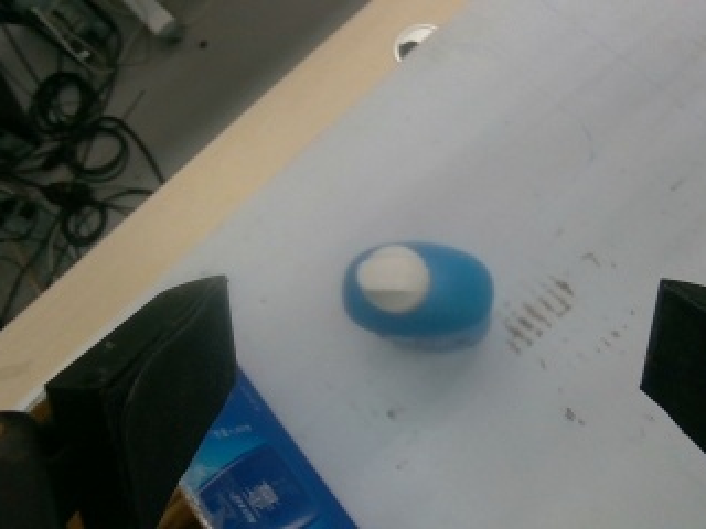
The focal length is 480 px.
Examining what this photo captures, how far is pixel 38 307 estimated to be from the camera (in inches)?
21.06

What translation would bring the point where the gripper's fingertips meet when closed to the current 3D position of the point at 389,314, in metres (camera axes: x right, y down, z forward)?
(0.000, 0.017, 0.128)

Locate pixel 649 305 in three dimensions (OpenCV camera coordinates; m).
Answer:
(0.242, 0.033, 0.371)

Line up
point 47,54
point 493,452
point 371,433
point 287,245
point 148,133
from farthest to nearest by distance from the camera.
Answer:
point 47,54 → point 148,133 → point 287,245 → point 371,433 → point 493,452

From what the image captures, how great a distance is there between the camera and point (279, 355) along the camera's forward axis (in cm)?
43.8

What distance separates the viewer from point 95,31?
1421 millimetres

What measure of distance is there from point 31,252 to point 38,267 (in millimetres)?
51

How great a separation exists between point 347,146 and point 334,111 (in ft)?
0.191

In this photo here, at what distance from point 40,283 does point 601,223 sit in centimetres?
138.9

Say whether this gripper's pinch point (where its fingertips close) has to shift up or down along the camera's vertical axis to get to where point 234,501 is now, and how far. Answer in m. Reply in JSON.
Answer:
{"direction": "down", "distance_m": 0.132}

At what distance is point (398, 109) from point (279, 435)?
317 millimetres

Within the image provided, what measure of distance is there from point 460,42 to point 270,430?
397 mm

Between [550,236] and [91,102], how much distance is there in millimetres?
1428

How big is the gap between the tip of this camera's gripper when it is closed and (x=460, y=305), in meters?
0.146

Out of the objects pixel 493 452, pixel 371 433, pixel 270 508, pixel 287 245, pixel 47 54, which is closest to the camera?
pixel 270 508

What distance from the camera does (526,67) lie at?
1.441ft

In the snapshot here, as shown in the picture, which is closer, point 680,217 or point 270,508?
point 270,508

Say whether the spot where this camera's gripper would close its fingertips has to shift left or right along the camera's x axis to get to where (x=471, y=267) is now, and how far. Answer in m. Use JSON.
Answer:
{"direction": "right", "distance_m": 0.047}

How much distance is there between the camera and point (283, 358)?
1.435 ft

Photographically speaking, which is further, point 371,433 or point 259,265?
point 259,265

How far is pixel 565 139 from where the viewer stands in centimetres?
41.6

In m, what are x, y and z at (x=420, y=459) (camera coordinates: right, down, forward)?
(0.056, 0.161, 0.390)

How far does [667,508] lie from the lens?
33.9 centimetres

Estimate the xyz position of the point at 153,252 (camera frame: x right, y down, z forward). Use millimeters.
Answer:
(-206, -13, 514)

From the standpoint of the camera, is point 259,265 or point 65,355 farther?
point 65,355

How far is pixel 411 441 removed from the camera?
39.5 cm

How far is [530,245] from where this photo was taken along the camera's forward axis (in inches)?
15.94
